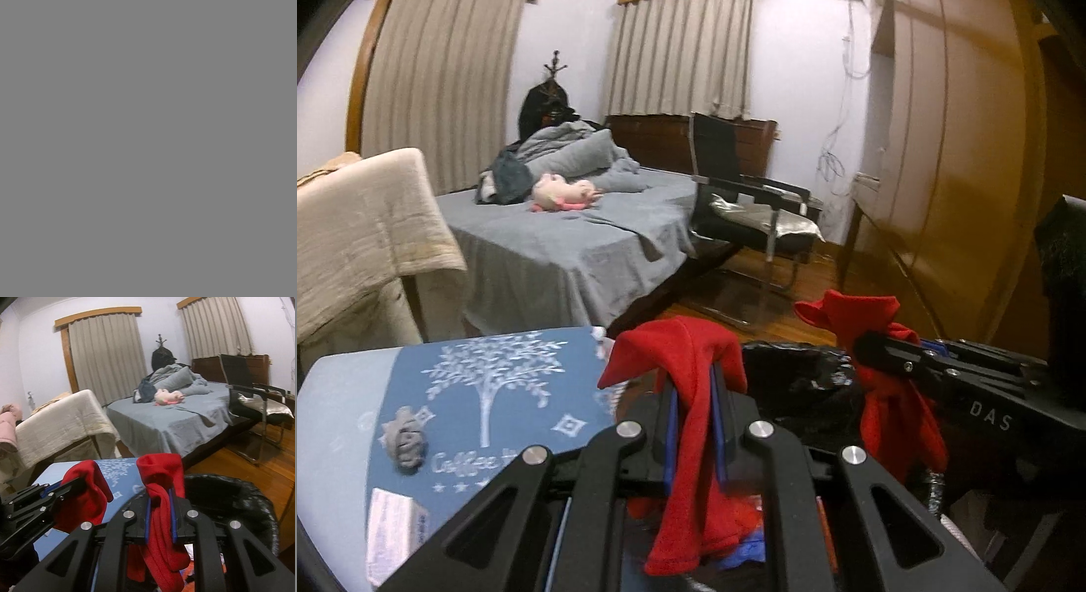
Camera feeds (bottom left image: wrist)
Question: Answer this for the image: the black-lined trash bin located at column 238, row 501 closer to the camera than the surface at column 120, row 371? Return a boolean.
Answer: true

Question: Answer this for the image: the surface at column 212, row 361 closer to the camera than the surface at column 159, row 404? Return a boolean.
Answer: false

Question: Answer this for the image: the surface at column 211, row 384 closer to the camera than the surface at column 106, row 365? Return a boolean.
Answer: true

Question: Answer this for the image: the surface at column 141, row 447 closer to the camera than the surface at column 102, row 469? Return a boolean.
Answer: false

